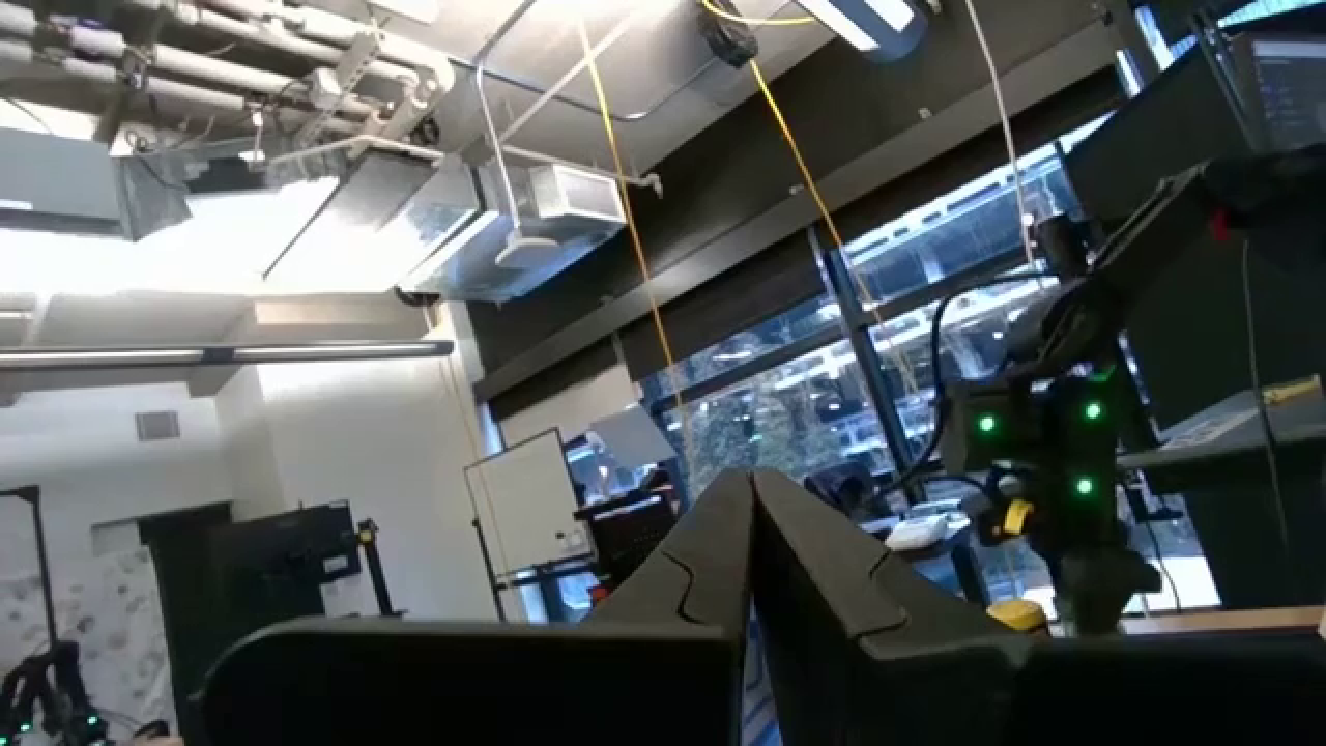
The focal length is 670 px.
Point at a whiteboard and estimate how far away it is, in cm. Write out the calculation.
Location: (523, 494)
Opposite edges: (509, 448), (542, 562)
Span in the image = √((542 − 509)² + (562 − 448)²) = 119 px
Actual span ≈ 77.4 cm
Depth = focal length × actual span ÷ span in the image = 670 × 77.4 ÷ 119 = 435.8 cm
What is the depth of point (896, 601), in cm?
6.2
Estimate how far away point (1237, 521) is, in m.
1.148
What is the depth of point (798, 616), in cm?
7.6
